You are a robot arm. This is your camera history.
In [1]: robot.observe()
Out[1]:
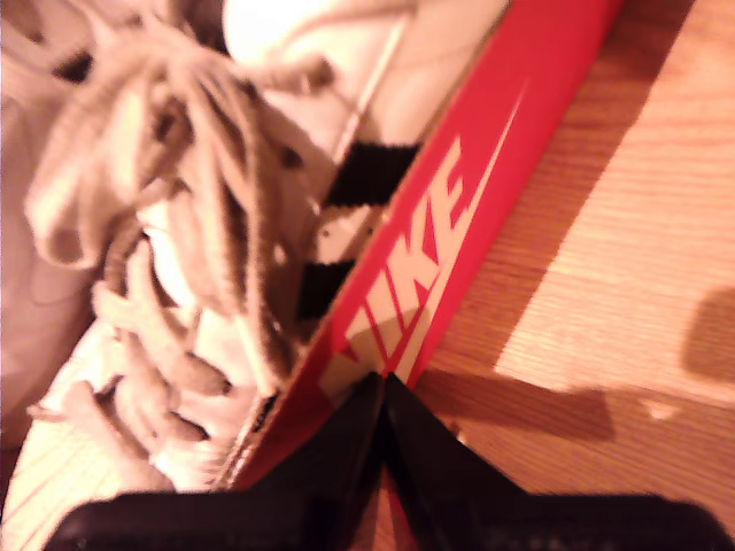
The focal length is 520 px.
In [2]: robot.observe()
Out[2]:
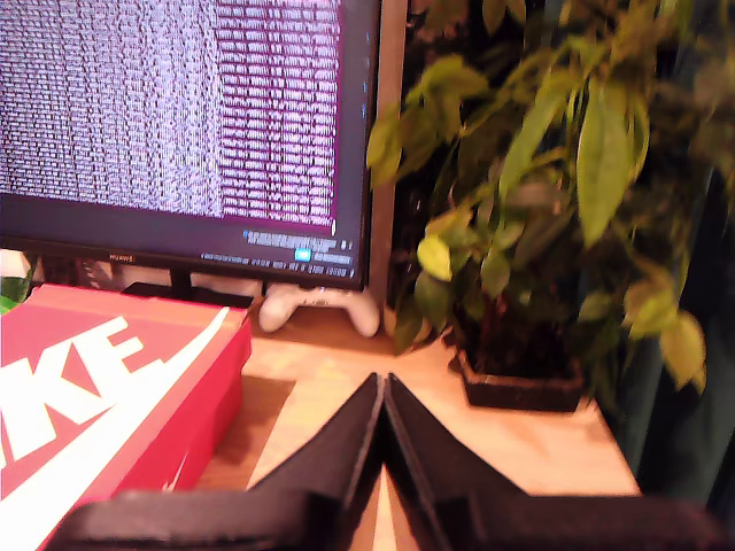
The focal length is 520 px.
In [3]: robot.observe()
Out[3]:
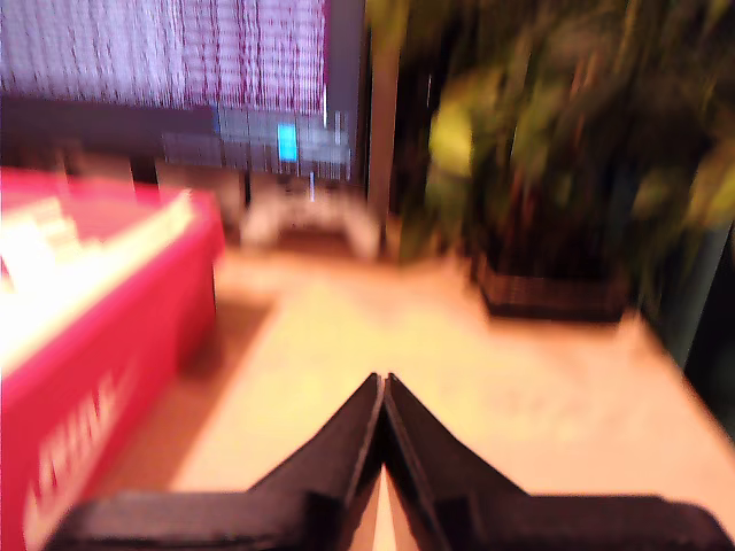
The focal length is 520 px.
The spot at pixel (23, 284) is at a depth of 285 mm.
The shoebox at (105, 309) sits 275 mm from the camera.
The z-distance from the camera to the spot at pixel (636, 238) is 438 mm.
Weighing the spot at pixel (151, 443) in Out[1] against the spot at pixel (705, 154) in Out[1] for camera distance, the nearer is the spot at pixel (151, 443) in Out[1].
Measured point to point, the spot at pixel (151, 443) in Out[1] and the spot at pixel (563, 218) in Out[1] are 138 mm apart.
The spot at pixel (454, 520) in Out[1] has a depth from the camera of 62 mm.
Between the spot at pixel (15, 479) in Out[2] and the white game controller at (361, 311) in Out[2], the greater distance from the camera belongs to the white game controller at (361, 311) in Out[2].
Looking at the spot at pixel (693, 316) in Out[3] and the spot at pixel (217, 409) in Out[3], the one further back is the spot at pixel (693, 316) in Out[3].
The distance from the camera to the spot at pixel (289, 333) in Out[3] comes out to 438 mm.
